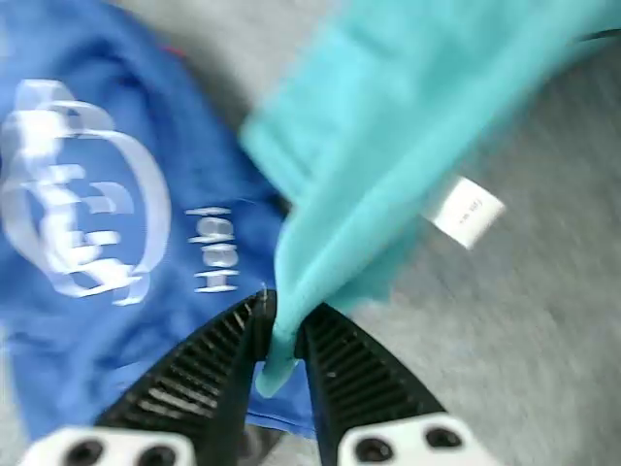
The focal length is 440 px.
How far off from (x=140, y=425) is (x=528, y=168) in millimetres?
242

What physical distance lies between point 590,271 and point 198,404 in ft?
0.777

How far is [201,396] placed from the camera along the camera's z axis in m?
0.090

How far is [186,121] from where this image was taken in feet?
0.896

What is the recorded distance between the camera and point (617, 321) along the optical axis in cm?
23.9

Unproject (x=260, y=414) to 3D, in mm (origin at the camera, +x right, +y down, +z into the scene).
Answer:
(-26, 119, 289)

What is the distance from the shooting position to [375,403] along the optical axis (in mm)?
88

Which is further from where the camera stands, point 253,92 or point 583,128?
point 253,92

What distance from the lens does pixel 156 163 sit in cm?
28.5

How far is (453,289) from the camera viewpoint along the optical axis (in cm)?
26.8

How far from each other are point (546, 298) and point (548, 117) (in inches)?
3.97

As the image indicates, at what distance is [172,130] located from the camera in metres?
0.279

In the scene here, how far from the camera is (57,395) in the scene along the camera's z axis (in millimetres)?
351

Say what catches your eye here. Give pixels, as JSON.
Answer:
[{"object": "blue shirt", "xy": [97, 291]}]

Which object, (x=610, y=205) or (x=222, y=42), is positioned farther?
(x=222, y=42)

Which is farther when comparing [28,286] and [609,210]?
[28,286]

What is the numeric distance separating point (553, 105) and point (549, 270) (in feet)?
0.299

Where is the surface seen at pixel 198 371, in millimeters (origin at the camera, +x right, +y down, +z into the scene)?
(-22, 31, 97)
